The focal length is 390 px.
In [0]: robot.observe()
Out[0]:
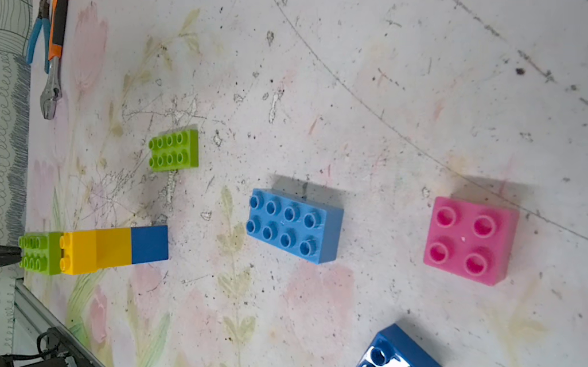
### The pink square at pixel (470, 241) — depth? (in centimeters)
18.2 centimetres

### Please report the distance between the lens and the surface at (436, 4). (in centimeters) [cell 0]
21.3 centimetres

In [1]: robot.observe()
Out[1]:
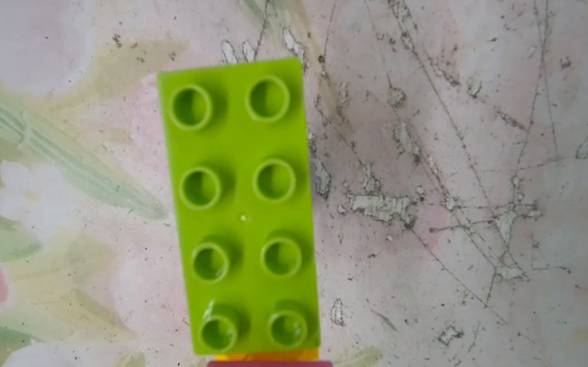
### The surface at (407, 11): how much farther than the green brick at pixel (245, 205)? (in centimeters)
10.6 centimetres

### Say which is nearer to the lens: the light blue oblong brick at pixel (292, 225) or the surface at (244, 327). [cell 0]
the light blue oblong brick at pixel (292, 225)

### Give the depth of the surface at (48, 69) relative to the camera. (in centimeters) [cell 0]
57.6 centimetres

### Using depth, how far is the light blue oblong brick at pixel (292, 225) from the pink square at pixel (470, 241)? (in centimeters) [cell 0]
10.3 centimetres

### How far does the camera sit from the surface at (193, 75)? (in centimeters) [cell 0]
34.9 centimetres

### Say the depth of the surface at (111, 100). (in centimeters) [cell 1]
19.5 centimetres

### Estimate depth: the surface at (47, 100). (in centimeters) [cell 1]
19.4 centimetres

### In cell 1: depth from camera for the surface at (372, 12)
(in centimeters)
19.1 centimetres

